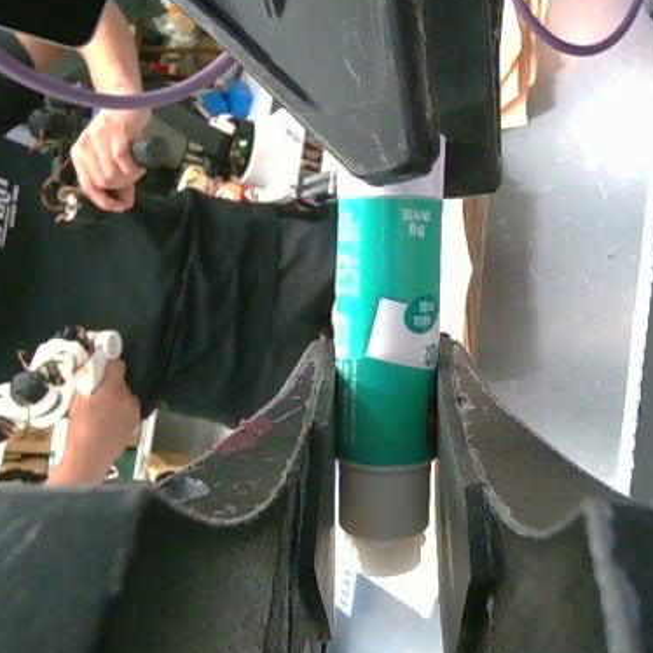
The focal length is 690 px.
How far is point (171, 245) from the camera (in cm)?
93.3
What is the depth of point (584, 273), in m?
0.502
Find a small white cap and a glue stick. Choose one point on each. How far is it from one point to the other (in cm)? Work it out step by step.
Small white cap: pixel (383, 559), depth: about 12.2 cm
Glue stick: pixel (390, 227), depth: about 12.0 cm
Difference in the image plane: about 5.9 cm
Depth difference = 12.2 - 12.0 = 0.2 cm
Total distance = sqrt(difference in the image plane^2 + depth difference^2) = sqrt(5.9^2 + 0.2^2) = 5.9 cm
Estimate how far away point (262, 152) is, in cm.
100.8
